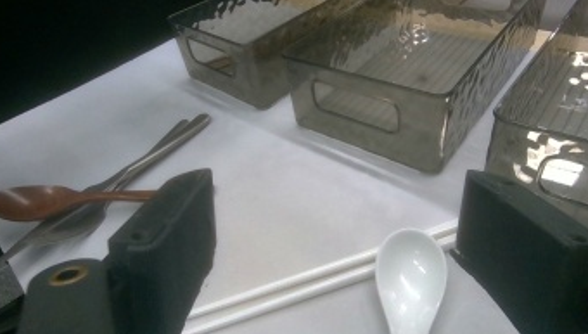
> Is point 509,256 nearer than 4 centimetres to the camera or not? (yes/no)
No
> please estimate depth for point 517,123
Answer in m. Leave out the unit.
0.217
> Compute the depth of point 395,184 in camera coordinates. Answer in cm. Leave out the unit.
30.1
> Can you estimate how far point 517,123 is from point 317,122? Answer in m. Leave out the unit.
0.176
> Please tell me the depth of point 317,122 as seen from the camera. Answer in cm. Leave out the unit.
35.3
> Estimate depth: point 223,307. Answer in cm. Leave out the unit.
24.8
